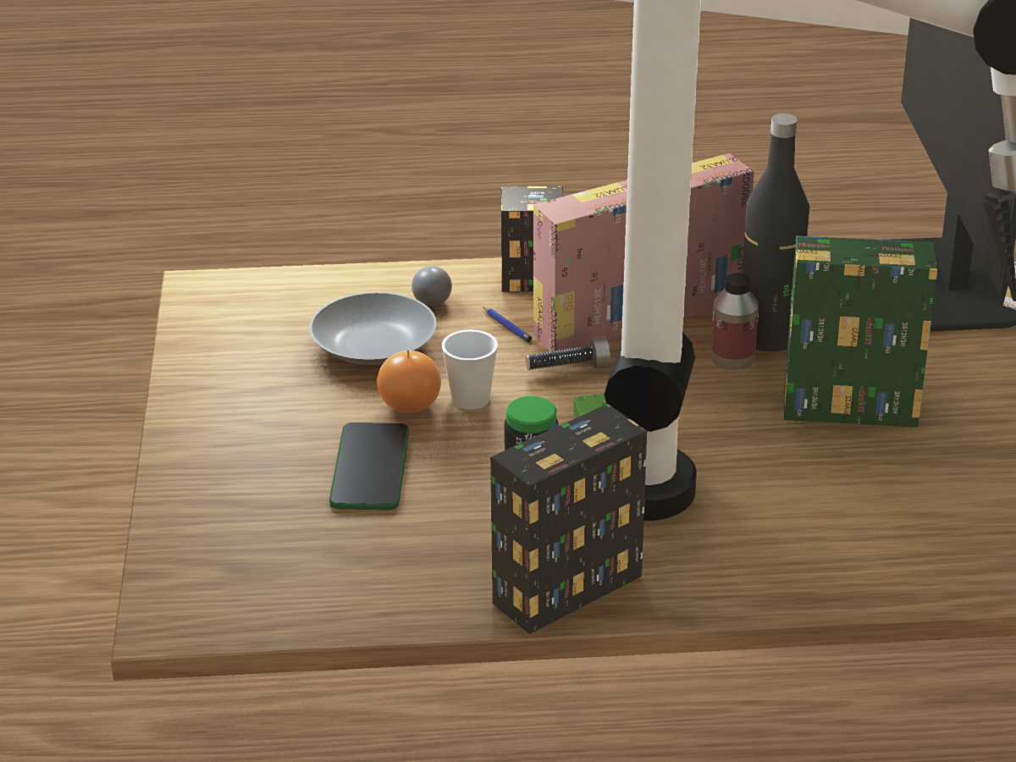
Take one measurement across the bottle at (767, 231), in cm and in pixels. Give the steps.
Physical span ≈ 7.4 cm
Opposite edges: (745, 230), (807, 234)
Span in the image = sqrt((807 - 745)^2 + (234 - 230)^2) = 62 px
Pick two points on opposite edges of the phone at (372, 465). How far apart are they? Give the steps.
Physical span ≈ 7.9 cm
Opposite edges: (336, 461), (403, 470)
Span in the image = sqrt((403 - 336)^2 + (470 - 461)^2) = 68 px
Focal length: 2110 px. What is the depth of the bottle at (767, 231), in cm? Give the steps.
Distance = focal length * physical span / span in the image = 2110 * 7.4 / 62 = 251.8 cm
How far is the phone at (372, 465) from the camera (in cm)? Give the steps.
Distance = focal length * physical span / span in the image = 2110 * 7.9 / 68 = 245.1 cm
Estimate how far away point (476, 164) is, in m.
4.402
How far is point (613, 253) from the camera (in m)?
2.569
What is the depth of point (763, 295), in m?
2.570
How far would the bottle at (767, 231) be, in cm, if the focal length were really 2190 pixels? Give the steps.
Distance = focal length * physical span / span in the image = 2190 * 7.4 / 62 = 261.4 cm
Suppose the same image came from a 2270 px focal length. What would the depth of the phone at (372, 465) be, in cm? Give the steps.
Distance = focal length * physical span / span in the image = 2270 * 7.9 / 68 = 263.7 cm
